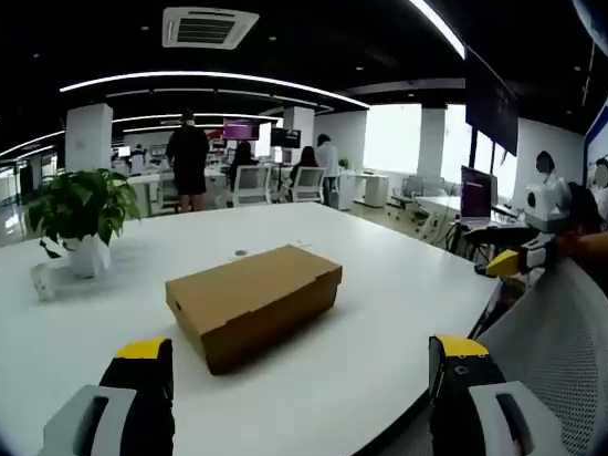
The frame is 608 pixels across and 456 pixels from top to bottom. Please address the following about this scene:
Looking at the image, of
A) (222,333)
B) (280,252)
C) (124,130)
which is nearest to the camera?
(222,333)

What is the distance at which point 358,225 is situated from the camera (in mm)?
1071

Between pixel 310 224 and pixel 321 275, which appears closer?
pixel 321 275

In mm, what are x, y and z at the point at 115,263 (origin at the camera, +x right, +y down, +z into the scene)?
(-581, 104, 541)

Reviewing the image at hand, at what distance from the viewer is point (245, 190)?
9.160ft

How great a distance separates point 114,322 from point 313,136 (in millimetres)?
7393

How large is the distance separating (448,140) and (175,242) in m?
5.348

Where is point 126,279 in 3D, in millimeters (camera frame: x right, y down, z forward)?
(-471, 131, 478)

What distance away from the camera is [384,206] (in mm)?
5148

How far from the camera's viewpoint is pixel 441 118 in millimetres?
4158

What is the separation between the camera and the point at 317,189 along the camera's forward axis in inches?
136.78

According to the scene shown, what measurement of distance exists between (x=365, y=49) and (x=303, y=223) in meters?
3.543

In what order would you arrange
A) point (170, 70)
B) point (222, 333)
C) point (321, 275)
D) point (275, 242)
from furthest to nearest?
point (170, 70)
point (275, 242)
point (321, 275)
point (222, 333)

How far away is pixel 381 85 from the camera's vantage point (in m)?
4.445

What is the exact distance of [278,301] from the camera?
0.338m

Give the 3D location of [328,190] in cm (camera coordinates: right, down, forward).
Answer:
(44.0, -65.8, 410.5)

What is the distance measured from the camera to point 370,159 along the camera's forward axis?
18.957 feet

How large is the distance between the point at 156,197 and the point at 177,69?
7.788ft

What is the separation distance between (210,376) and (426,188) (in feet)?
14.839

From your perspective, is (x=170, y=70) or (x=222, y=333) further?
(x=170, y=70)

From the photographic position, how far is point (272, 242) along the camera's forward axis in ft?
2.618

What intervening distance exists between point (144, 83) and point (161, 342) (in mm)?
5491

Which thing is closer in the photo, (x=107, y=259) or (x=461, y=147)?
(x=107, y=259)
